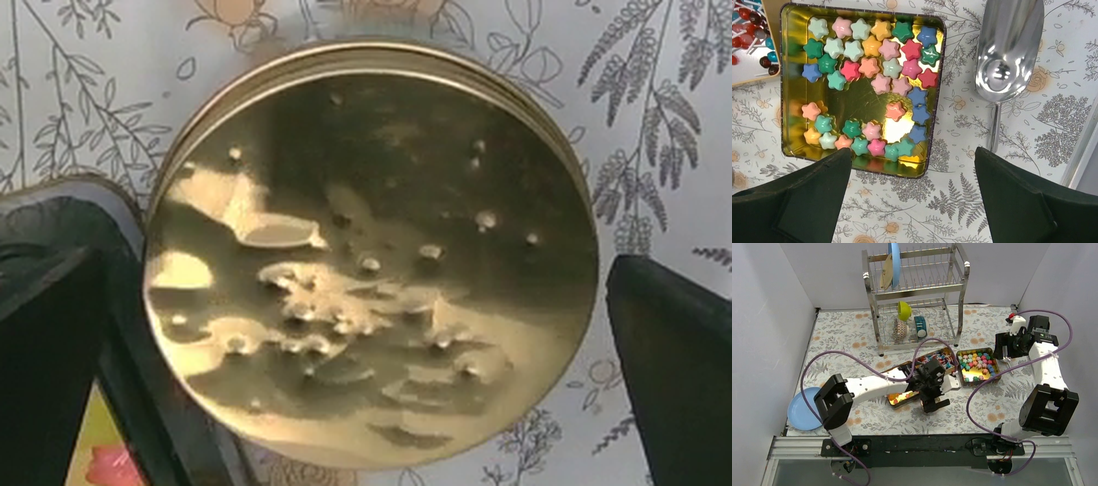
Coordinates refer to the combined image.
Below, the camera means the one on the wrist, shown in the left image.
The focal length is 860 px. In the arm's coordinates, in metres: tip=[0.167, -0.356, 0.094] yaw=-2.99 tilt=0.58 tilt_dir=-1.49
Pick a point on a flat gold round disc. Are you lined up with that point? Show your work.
Flat gold round disc: at (372, 251)
Spot straight below the gripper: (356, 263)
Error right in the picture ≈ 0.002 m
Error up in the picture ≈ 0.003 m
Picture right, in the arm's axes = (cos(yaw), sin(yaw)) = (cos(-2.99), sin(-2.99)) = (-0.989, -0.151)
Picture up, in the arm's axes = (-sin(yaw), cos(yaw)) = (0.151, -0.989)
Move = error right × picture right + error up × picture up = 0.002 × (-0.989, -0.151) + 0.003 × (0.151, -0.989) = (-0.002, -0.003) m
Target = tip + move = (0.167, -0.356) + (-0.002, -0.003) = (0.165, -0.359) m
Length of the move = √((-0.002)² + (-0.003)²) = 0.004 m
Lined up (within 0.02 m)? 0.004 < 0.02, so yes
